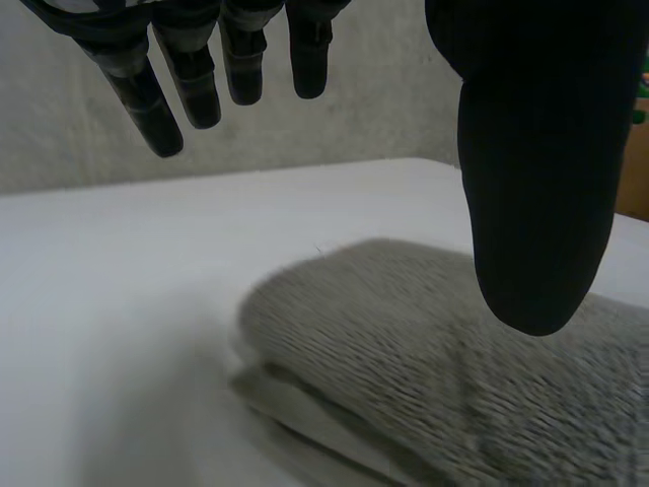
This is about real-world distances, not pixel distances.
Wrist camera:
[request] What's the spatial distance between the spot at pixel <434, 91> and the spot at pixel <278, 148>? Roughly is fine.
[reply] Roughly 39 cm.
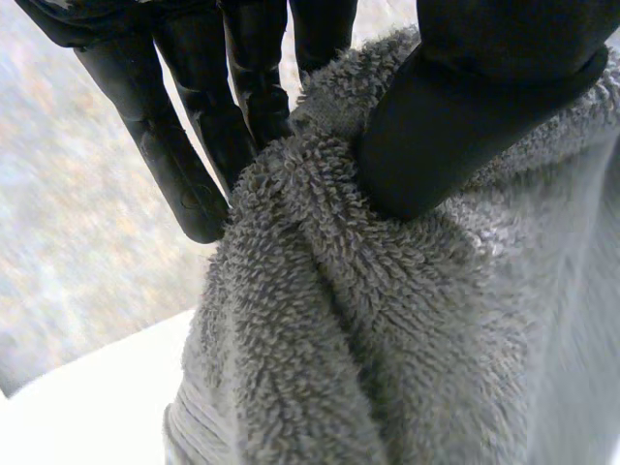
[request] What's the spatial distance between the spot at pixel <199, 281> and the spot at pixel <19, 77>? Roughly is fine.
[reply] Roughly 43 cm.
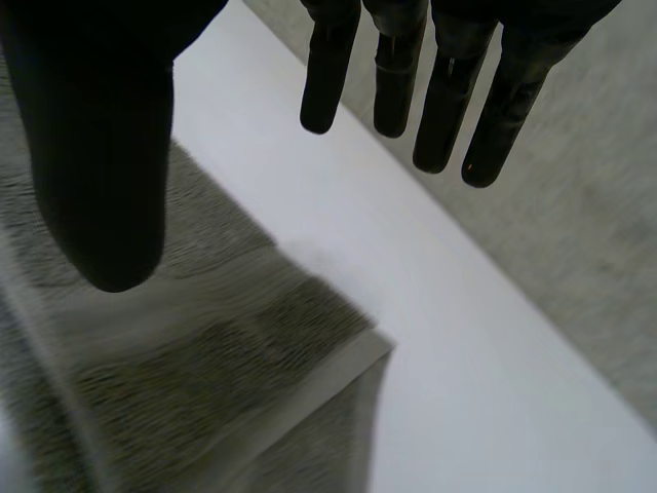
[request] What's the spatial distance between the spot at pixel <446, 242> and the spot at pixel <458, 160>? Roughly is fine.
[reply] Roughly 13 cm.
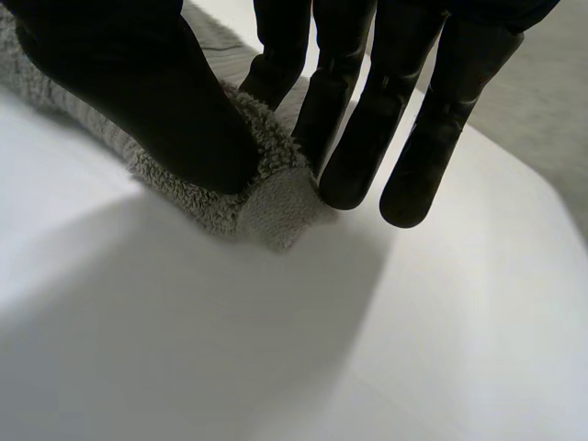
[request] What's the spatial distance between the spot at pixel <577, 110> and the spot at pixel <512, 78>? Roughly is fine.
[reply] Roughly 10 cm.
